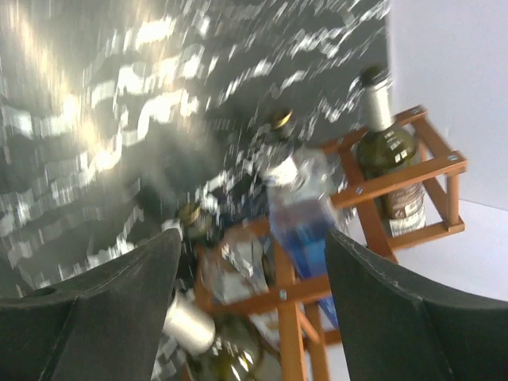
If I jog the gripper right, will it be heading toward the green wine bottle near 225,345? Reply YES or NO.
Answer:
NO.
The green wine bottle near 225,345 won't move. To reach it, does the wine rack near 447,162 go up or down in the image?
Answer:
Down.
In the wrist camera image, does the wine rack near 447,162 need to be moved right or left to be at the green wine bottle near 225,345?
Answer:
Left.
